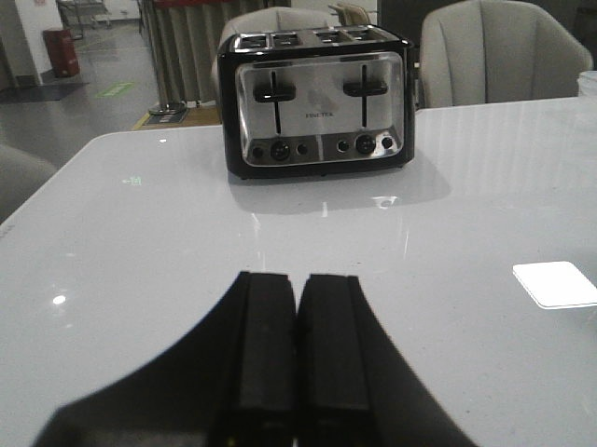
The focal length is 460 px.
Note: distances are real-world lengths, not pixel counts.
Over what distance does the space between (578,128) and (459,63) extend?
2.093ft

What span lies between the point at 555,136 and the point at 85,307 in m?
0.713

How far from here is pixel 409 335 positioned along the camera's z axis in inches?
14.05

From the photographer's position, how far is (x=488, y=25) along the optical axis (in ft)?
4.424

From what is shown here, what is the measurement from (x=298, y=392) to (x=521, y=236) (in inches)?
18.04

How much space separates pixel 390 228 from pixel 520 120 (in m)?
0.466

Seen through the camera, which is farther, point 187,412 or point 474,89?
point 474,89

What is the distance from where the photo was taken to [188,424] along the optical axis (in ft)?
0.205

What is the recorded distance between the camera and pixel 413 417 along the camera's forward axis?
0.071 metres

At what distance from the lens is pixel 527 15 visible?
4.322 feet

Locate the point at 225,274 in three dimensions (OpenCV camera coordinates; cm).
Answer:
(-7.2, 7.0, 44.7)

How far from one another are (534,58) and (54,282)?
135.8cm

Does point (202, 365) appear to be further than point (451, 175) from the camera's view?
No

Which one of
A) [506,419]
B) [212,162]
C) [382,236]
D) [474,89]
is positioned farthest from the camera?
[474,89]

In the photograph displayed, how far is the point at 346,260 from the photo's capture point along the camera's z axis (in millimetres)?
455

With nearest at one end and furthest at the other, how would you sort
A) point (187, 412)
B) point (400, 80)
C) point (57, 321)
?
point (187, 412), point (57, 321), point (400, 80)

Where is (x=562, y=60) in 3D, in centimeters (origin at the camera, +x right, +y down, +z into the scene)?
(73.4, -39.8, 128.4)

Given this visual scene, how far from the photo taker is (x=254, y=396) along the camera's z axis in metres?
0.075

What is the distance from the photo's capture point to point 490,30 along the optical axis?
134.9 cm

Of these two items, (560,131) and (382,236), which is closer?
(382,236)

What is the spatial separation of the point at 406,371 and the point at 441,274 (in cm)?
36.3

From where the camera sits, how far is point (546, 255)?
442mm

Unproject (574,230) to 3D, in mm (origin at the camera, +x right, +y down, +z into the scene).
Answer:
(285, 29, 479)
